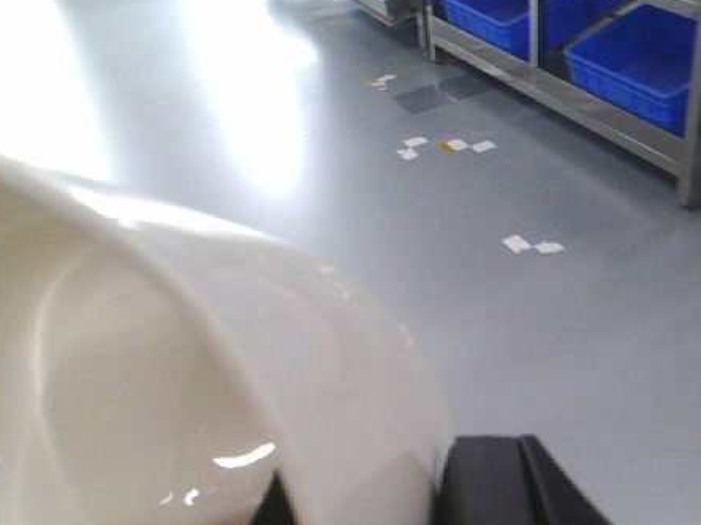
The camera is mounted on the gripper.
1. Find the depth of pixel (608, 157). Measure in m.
About 2.182 metres
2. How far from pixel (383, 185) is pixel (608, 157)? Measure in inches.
About 25.3 inches
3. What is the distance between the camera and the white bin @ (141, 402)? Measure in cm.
About 17.3 centimetres
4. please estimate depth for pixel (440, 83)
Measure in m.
About 2.796 metres
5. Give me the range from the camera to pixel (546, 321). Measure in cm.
About 168.0 centimetres
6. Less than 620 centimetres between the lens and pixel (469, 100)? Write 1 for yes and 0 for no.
1
